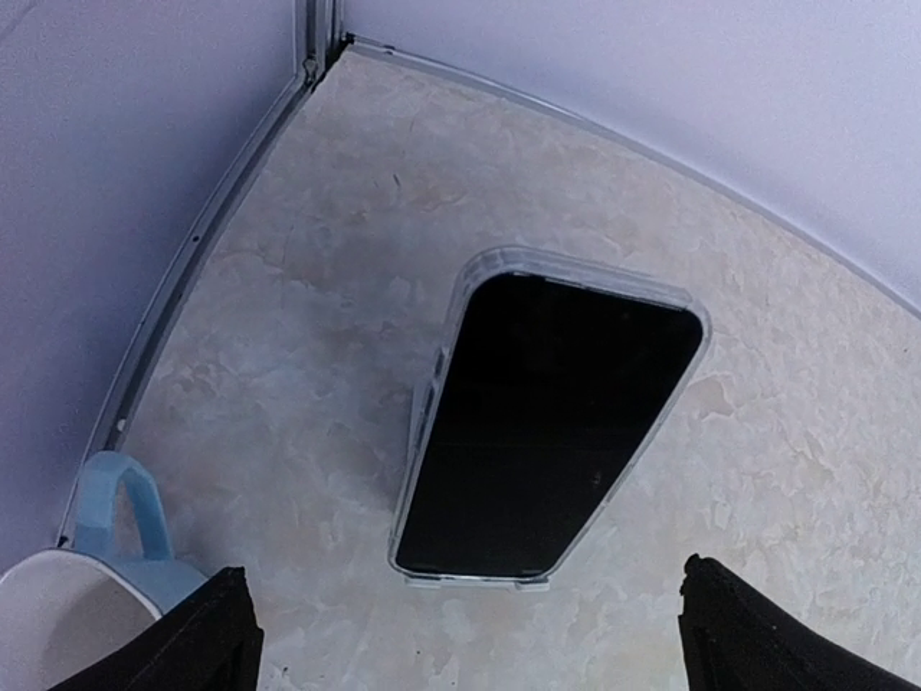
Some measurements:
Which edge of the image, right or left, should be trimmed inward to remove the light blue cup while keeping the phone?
Left.
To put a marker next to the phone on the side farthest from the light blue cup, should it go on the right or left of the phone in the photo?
Right.
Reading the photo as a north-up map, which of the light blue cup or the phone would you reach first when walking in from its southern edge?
The light blue cup.
